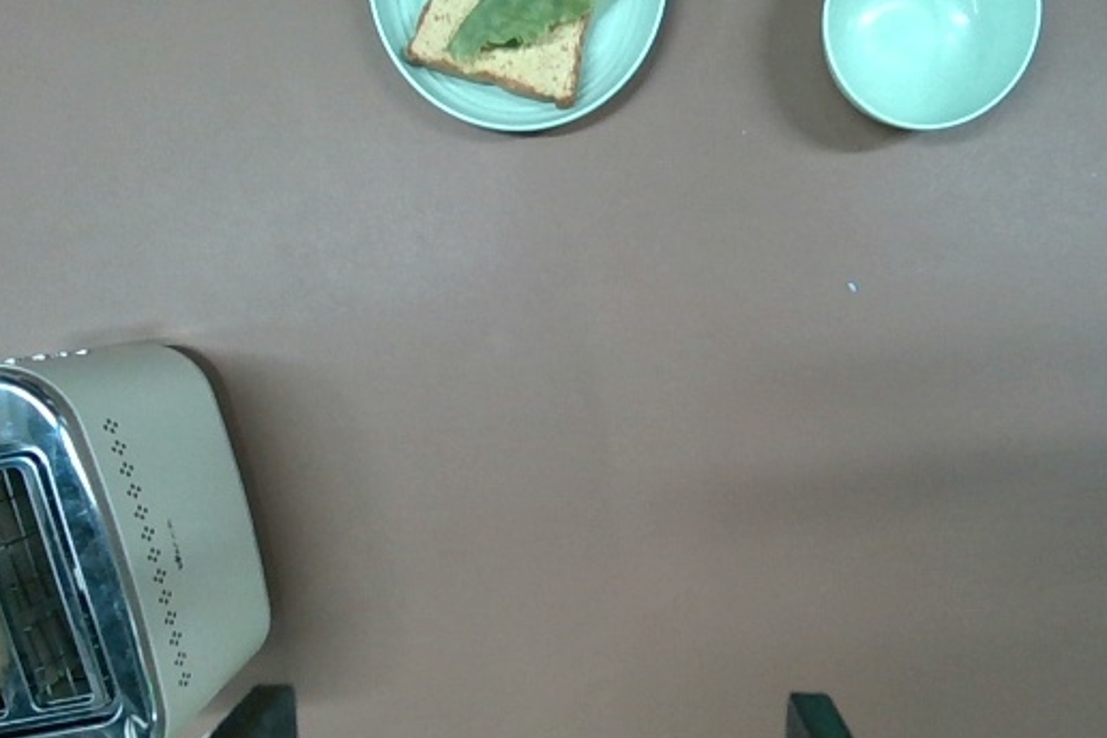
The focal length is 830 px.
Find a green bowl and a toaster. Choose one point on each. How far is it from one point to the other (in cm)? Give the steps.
Green bowl: pixel (932, 13), depth ≈ 55.3 cm
Toaster: pixel (95, 543), depth ≈ 45.0 cm
Offset across the image ≈ 60.4 cm
Depth offset = 55.3 − 45.0 = 10.3 cm
Distance = √(offset across the image² + depth offset²) = √(60.4² + 10.3²) = 61.3 cm
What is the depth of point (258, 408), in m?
0.620
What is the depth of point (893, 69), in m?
0.560
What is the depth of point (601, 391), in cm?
61.2
